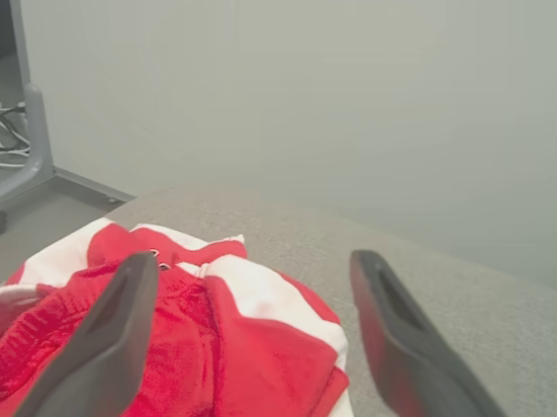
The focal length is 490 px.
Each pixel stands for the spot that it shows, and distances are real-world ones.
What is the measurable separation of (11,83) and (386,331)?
182.8 cm

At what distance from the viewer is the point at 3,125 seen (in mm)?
1286

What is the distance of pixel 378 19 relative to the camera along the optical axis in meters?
0.603

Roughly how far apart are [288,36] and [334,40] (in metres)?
0.065

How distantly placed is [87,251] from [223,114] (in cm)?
52.7

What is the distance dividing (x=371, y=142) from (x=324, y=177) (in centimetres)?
9.2

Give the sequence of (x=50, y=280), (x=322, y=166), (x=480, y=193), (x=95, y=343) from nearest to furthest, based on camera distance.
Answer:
(x=95, y=343), (x=50, y=280), (x=480, y=193), (x=322, y=166)

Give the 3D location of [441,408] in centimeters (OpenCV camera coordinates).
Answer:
(2.3, 2.8, 6.7)

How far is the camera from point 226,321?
0.222 meters

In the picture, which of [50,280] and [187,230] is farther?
[187,230]

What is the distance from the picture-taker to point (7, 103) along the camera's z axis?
1448 mm

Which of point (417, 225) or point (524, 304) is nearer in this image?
point (524, 304)

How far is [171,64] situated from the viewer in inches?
29.84

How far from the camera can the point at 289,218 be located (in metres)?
0.411

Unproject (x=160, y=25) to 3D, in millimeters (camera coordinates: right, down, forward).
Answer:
(-177, -275, 734)

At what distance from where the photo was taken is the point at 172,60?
0.755m

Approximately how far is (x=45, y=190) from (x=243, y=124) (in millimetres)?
559

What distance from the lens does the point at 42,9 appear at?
81.8cm

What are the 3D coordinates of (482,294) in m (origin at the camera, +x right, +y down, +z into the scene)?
(0.143, 0.061, 0.344)

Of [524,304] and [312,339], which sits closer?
[312,339]

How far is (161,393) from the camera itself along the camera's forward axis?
188mm

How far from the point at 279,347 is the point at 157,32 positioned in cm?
64.5

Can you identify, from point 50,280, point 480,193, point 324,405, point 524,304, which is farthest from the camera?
point 480,193
